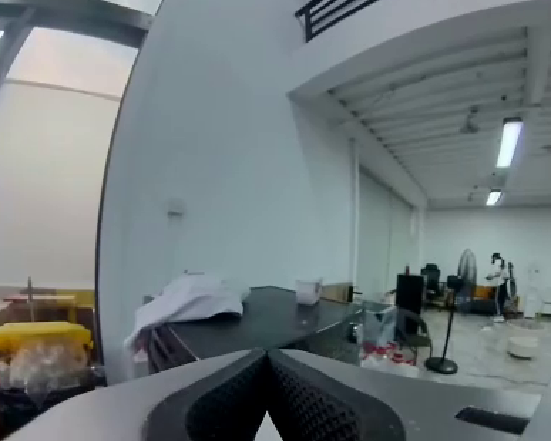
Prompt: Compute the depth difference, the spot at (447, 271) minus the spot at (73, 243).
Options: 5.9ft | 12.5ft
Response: 12.5ft

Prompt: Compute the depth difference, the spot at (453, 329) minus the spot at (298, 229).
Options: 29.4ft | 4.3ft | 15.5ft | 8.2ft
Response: 4.3ft

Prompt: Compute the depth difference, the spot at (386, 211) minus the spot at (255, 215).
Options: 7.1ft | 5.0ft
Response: 7.1ft

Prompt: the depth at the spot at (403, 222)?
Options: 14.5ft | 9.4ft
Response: 14.5ft

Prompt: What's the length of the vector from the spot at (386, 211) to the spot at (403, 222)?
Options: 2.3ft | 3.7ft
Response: 3.7ft

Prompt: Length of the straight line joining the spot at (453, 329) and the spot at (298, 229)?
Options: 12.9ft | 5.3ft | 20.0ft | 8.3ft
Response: 12.9ft

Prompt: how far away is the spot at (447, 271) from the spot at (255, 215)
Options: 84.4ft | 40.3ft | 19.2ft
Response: 19.2ft

